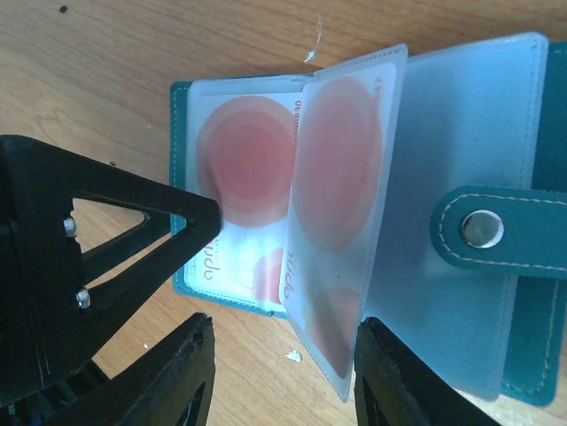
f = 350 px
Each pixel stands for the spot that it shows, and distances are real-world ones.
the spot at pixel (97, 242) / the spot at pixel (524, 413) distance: 22.3 cm.
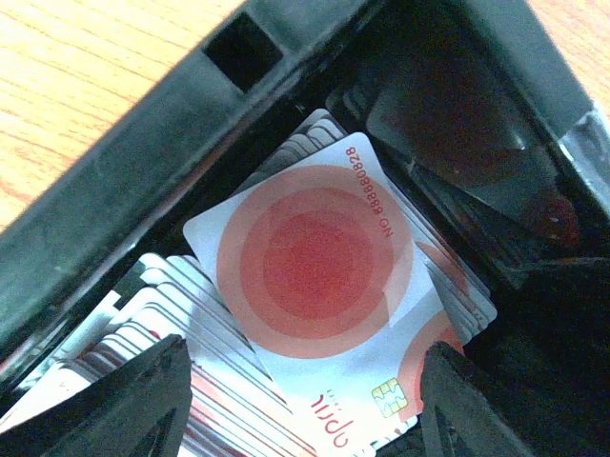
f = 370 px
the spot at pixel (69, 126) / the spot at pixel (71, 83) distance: 1.2 cm.
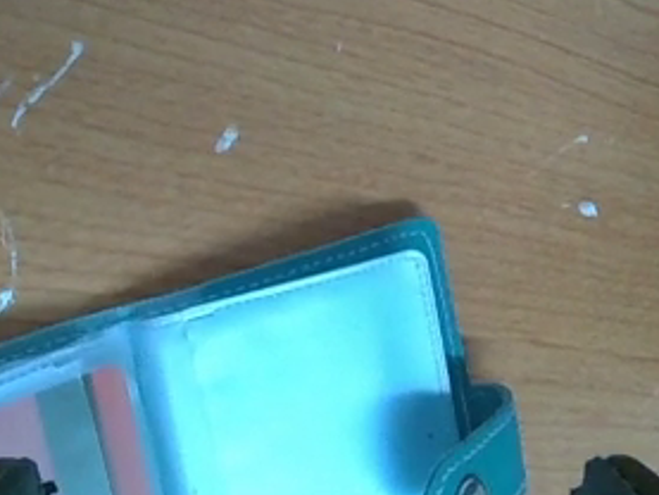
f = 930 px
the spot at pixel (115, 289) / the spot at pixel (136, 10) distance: 5.4 cm.
